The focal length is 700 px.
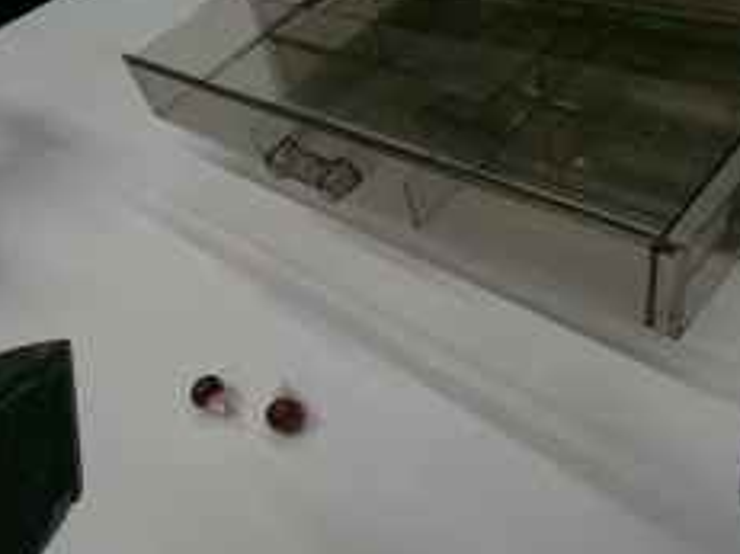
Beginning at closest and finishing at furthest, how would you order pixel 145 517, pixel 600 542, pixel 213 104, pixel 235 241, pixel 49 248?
1. pixel 600 542
2. pixel 145 517
3. pixel 213 104
4. pixel 235 241
5. pixel 49 248

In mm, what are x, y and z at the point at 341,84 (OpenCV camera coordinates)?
(-13, -83, 305)

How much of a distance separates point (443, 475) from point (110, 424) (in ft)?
0.371

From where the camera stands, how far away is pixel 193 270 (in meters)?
0.272

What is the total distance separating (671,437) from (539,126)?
4.39 inches

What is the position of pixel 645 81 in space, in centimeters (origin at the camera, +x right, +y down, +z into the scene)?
(7.8, -5.5, 20.4)

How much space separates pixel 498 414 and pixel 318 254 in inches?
3.85

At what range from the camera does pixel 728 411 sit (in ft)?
0.595

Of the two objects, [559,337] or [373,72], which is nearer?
[559,337]

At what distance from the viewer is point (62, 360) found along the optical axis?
7.8cm

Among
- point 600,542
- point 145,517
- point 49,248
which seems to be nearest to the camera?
point 600,542

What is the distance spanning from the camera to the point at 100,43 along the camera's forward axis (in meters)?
0.467

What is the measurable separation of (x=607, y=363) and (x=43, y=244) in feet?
0.803

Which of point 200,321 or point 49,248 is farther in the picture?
point 49,248

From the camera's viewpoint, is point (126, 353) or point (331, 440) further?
point (126, 353)

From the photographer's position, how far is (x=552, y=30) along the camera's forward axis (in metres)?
0.215

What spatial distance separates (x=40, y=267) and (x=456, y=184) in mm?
205

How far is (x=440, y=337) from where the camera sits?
0.722ft

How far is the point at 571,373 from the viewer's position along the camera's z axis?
0.657 ft

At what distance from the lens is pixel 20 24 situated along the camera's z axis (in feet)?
1.766

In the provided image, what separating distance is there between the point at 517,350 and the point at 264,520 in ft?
0.291

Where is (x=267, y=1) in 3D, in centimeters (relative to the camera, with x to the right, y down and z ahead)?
(-4.4, -11.8, 30.2)

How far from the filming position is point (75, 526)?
0.199m
